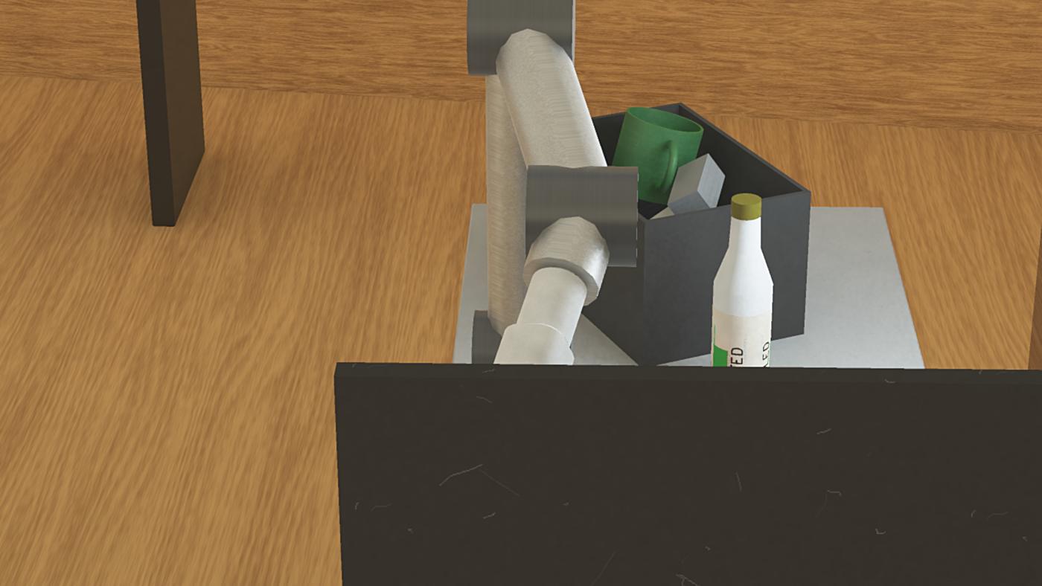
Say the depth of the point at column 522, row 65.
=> About 6.6 ft from the camera.
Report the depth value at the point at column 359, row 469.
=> Roughly 5.1 ft from the viewpoint.
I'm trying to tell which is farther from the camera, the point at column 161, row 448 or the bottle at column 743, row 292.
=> The point at column 161, row 448 is further away.
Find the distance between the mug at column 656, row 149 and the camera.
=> Depth: 8.9 ft.
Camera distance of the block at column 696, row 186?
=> About 8.7 ft from the camera.
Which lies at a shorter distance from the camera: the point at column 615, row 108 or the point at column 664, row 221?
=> The point at column 664, row 221 is nearer.
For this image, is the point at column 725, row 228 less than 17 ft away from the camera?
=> yes
